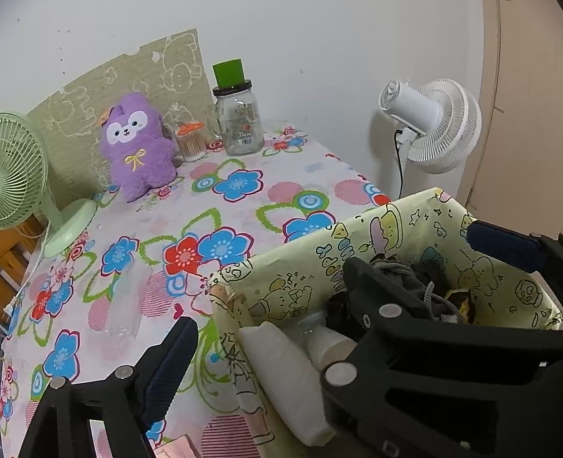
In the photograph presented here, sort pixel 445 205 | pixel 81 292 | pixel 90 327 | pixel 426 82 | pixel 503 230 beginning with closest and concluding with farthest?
pixel 503 230 < pixel 445 205 < pixel 90 327 < pixel 81 292 < pixel 426 82

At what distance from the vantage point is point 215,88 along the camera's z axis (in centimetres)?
40.9

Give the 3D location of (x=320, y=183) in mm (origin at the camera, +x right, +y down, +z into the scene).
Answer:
(58, -68, 378)

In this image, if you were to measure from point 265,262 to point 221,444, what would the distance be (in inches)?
6.09

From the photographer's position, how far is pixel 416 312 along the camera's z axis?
69mm

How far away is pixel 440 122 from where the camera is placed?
53.0 cm

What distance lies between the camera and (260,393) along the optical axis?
10.1 cm

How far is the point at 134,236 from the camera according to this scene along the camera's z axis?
0.356 meters

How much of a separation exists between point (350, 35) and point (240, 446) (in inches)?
31.73

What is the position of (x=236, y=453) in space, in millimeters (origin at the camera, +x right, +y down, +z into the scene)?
(-36, 173, 140)

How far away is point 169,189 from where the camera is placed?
1.451ft

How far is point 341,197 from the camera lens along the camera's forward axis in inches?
13.68

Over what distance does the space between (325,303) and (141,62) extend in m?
0.571

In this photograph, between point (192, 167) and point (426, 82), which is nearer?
point (192, 167)

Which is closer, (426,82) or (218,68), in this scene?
(218,68)

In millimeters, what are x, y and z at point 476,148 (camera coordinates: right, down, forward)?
(868, -384, 864)

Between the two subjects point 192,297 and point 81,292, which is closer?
point 192,297

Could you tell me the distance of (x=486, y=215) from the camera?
94.2 centimetres

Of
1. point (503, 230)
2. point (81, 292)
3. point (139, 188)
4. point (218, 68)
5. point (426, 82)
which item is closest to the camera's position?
point (503, 230)

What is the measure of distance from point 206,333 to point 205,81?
0.516m

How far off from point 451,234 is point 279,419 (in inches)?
7.21

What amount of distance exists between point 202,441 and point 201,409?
0.098 feet

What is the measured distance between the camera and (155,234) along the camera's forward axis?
34.9cm
